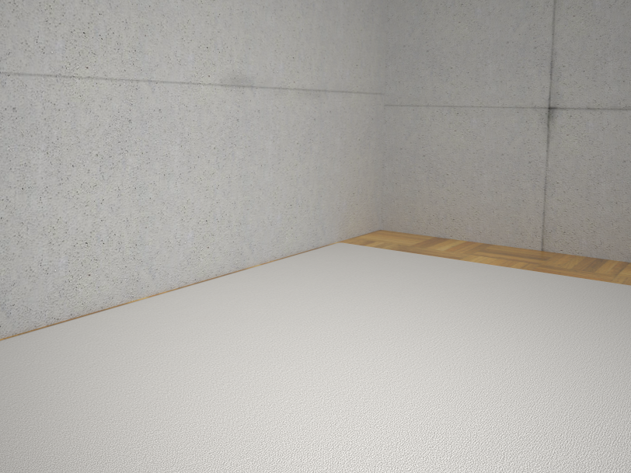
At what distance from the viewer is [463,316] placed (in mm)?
3614

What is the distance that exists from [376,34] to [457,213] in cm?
163

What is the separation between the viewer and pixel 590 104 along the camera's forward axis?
4936 millimetres

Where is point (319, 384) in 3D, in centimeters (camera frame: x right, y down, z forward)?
(2, 57, 272)

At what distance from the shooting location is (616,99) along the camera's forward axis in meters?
4.83

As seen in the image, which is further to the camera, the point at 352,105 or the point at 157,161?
the point at 352,105

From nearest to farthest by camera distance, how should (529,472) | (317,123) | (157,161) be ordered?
(529,472)
(157,161)
(317,123)

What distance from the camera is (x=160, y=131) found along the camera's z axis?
3.76 metres

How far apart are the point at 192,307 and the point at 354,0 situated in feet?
9.51

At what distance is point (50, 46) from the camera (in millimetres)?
3117

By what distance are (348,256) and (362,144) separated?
1.13 metres

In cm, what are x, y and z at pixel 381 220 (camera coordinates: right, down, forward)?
(58, -14, 604)

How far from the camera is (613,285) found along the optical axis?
4308 mm

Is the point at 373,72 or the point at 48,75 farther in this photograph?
the point at 373,72

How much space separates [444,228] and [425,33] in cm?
162

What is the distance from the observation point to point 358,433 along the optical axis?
7.65 feet

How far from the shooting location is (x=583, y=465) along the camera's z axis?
2.16 meters

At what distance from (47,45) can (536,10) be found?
3576 millimetres

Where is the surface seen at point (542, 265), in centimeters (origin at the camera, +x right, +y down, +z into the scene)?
(158, 20, 482)

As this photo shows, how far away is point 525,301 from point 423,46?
2568 mm

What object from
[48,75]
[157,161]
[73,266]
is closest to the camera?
[48,75]

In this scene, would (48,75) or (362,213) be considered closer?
(48,75)

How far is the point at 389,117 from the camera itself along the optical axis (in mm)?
5846
